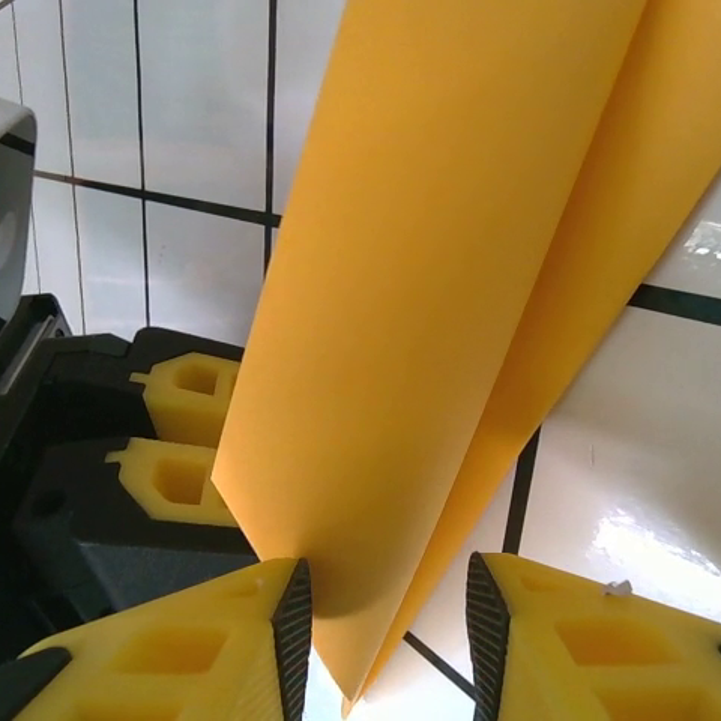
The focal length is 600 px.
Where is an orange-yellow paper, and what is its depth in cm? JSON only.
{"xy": [455, 120], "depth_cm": 8.0}
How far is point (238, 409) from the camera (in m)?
0.104
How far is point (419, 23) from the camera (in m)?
0.078
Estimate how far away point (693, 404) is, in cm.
9.4
